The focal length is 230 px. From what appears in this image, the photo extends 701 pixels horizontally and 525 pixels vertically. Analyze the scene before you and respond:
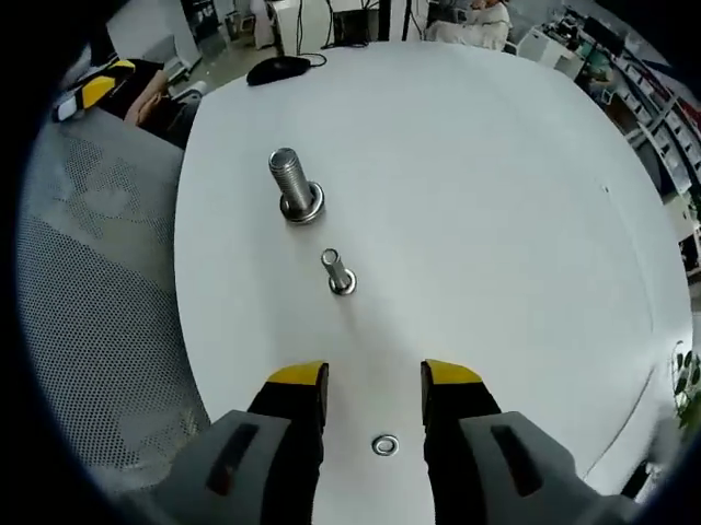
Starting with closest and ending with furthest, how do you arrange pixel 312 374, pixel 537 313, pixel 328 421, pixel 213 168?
pixel 312 374
pixel 328 421
pixel 537 313
pixel 213 168

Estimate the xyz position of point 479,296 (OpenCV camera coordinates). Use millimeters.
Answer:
(90, 27, 165)

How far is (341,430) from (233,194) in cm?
23.2

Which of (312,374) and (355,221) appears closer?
(312,374)

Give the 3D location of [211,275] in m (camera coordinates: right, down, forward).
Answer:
(-0.136, 0.011, 0.173)

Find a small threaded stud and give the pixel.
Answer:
(337, 273)

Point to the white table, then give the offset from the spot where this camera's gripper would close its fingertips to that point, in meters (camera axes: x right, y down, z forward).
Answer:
[493, 219], offset (0.106, -0.095, 0.058)

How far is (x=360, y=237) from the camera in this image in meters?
0.181

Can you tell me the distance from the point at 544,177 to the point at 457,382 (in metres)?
0.268

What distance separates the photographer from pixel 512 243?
0.179m

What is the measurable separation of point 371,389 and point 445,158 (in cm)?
22.0

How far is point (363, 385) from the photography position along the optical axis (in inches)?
5.77

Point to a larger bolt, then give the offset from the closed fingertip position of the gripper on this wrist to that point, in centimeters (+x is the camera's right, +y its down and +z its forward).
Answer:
(296, 188), offset (-5.9, -10.6, 2.2)

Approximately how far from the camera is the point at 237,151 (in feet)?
0.720

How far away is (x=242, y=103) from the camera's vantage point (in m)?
0.259

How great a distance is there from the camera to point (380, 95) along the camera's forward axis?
246 millimetres

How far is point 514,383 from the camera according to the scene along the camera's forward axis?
14.1 centimetres

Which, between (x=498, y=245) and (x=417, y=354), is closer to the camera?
(x=417, y=354)

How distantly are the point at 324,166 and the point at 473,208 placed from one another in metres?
0.144

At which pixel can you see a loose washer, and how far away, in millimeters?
(385, 444), 131 millimeters

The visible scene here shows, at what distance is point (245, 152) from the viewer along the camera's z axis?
21.8 cm
